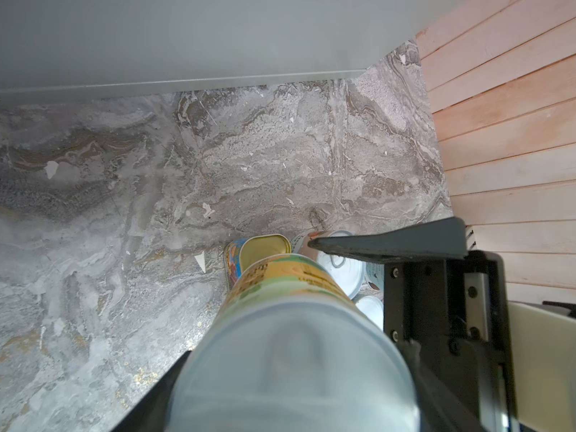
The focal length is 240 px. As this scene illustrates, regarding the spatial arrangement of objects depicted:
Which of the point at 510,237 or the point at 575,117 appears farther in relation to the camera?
the point at 510,237

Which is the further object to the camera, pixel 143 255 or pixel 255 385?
pixel 143 255

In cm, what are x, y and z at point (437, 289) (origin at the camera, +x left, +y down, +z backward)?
(-9.1, 4.2, -14.4)

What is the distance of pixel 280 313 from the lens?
0.222 feet

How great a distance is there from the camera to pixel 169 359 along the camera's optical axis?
22.3 centimetres

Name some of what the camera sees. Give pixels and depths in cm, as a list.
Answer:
- gold tin (264, 248): 22.9 cm

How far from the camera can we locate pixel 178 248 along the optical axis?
23.4 cm

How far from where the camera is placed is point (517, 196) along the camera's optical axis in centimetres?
51.6

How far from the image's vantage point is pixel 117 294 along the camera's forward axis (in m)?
0.206

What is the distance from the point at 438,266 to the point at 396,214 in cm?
30.2

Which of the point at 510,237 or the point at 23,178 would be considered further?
the point at 510,237

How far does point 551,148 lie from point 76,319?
0.748m

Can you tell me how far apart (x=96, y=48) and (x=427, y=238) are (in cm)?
22.2

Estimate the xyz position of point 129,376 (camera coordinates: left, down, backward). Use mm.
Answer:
(134, 127, -207)

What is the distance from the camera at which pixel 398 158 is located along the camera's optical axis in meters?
0.441

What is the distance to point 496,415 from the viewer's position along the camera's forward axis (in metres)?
0.108

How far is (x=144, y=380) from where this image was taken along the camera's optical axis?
21.2 centimetres
